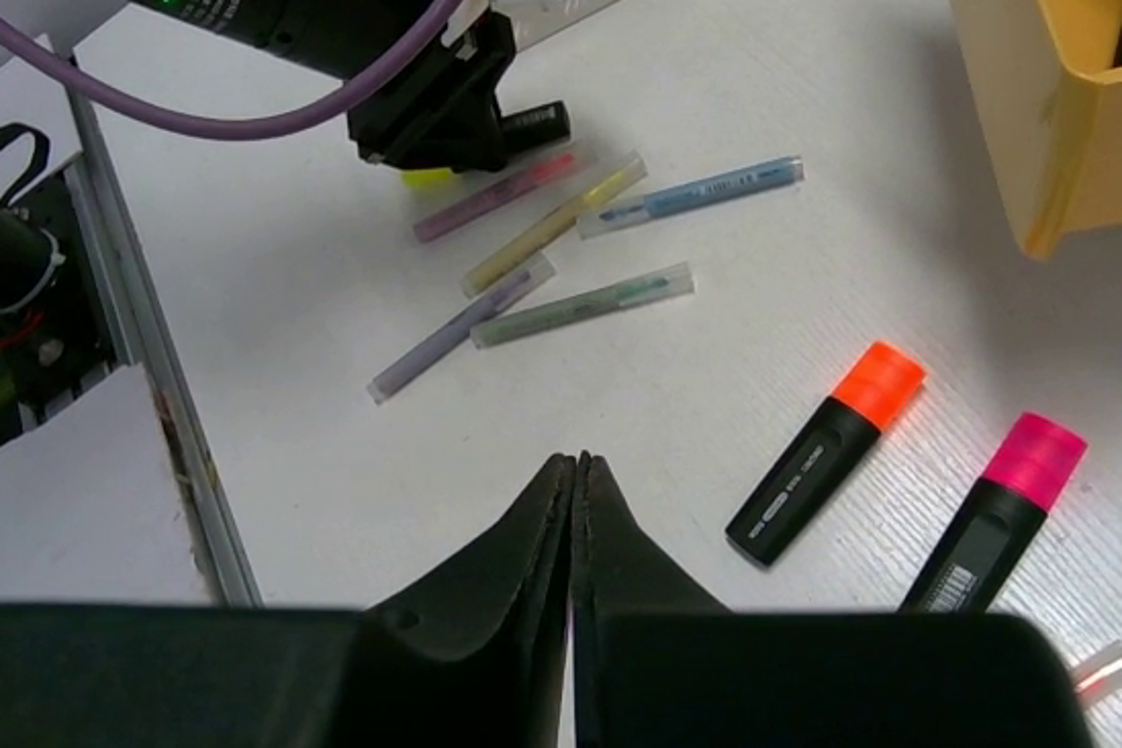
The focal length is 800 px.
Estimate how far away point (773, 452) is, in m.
0.35
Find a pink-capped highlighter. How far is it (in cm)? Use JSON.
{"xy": [1008, 505], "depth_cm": 29.7}
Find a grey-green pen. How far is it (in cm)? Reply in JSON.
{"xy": [667, 283], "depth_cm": 39.7}
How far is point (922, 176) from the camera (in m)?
0.38
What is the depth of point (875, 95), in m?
0.41
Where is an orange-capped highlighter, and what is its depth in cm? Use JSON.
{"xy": [885, 379], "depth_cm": 33.2}
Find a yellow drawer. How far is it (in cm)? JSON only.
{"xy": [1098, 144], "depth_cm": 19.9}
